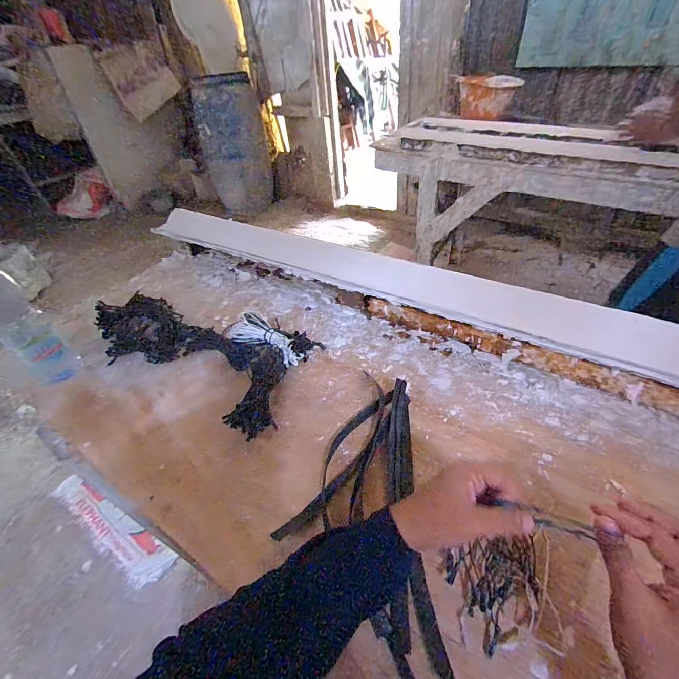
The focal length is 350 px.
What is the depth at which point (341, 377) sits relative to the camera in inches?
21.25

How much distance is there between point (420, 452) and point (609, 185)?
42.99 inches

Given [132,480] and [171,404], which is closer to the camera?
[132,480]

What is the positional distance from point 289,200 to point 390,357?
235.7cm

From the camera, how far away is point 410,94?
1897 mm

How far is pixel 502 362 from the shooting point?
53.4cm

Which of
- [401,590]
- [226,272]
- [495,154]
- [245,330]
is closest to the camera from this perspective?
[401,590]

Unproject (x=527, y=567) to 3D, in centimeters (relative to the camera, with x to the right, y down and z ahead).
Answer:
(18.2, 22.0, 33.6)

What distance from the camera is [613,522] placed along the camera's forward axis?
0.885 ft

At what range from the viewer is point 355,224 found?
2468 mm

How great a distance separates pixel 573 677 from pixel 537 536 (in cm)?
10.6

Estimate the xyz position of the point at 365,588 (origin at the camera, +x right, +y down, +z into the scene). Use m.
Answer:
(0.025, 0.243, 0.339)

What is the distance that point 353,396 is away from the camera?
1.687 feet

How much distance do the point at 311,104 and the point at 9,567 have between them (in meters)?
2.709

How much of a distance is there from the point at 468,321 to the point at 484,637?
1.229 feet

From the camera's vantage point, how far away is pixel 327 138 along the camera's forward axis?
239.1 cm

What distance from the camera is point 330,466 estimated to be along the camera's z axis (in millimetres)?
438

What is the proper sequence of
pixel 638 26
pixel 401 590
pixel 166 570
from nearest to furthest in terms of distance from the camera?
pixel 401 590, pixel 166 570, pixel 638 26

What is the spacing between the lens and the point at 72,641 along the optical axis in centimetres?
91.5

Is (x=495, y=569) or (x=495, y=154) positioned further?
(x=495, y=154)

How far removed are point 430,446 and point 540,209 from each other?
2.021 m

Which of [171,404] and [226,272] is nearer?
[171,404]

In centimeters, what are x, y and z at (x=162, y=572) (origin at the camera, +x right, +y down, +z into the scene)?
(-51.7, 68.0, 101.6)
